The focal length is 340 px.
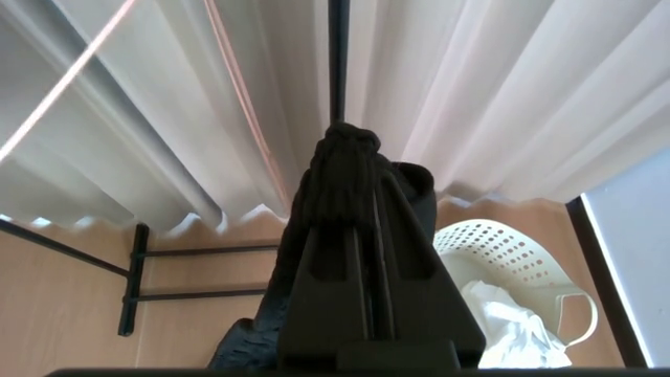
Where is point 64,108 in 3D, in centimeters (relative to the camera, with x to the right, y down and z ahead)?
(-58.7, -17.5, 72.8)

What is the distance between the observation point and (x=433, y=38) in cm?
60.7

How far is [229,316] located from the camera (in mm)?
1224

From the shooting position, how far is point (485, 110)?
78.9 cm

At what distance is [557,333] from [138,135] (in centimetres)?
118.1

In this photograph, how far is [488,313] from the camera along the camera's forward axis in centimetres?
96.7

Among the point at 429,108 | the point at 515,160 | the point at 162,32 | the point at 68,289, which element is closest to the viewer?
the point at 162,32

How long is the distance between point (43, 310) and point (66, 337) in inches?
5.79

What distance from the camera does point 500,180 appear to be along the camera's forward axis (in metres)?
1.236

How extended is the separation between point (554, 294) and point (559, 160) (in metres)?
0.425

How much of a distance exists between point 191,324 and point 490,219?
1.223m

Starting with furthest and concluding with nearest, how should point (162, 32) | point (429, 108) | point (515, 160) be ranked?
1. point (515, 160)
2. point (429, 108)
3. point (162, 32)

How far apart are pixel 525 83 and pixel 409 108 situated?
0.246m

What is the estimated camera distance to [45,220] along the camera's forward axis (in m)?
1.364

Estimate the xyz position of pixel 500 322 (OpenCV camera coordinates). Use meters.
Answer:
(0.462, 0.369, 0.936)

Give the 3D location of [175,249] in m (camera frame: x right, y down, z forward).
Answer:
(-0.626, 0.239, 1.331)

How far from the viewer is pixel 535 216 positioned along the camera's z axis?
1.397 m

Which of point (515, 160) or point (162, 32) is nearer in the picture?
point (162, 32)

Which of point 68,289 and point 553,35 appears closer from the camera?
point 553,35

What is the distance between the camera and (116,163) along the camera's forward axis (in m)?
0.936

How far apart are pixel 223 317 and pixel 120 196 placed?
0.547 metres

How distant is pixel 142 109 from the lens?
0.673 m

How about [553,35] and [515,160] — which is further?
[515,160]
